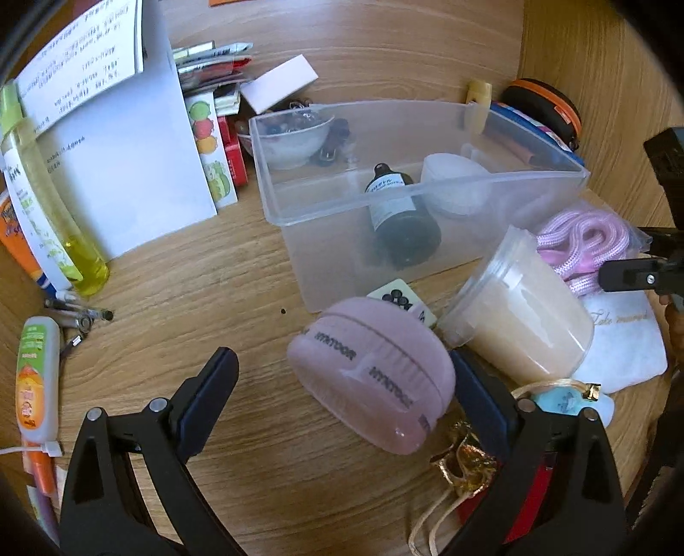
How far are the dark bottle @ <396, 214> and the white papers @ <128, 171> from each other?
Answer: 21.1 centimetres
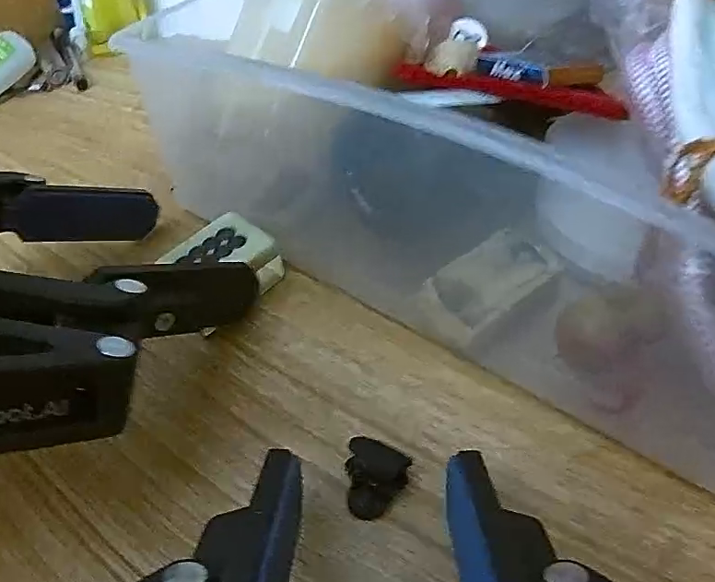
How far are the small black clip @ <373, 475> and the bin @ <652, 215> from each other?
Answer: 8.5 centimetres
